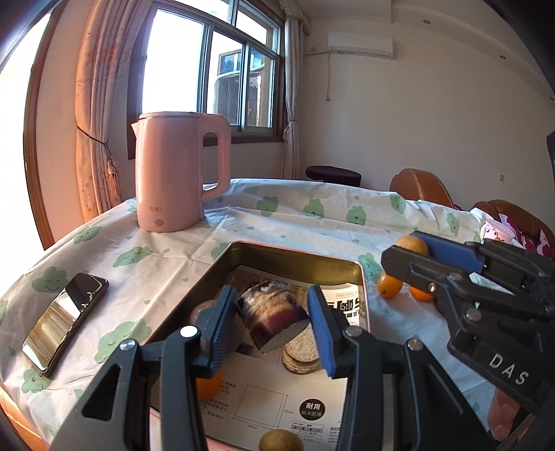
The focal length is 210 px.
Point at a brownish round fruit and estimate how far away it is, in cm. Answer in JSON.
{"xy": [411, 243], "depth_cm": 10.6}
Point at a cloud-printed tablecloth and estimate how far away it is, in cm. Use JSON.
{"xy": [166, 257], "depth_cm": 28.1}
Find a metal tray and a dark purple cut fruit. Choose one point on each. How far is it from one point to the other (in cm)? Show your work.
Metal tray: at (288, 255), depth: about 23.7 cm
Dark purple cut fruit: at (272, 314), depth: about 10.0 cm
Offset across the image: about 2.5 cm
Depth offset = 23.7 - 10.0 = 13.7 cm
Distance = sqrt(offset across the image^2 + depth offset^2) = sqrt(2.5^2 + 13.7^2) = 13.9 cm
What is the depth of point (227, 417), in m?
0.108
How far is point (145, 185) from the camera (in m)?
0.317
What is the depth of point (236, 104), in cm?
159.2
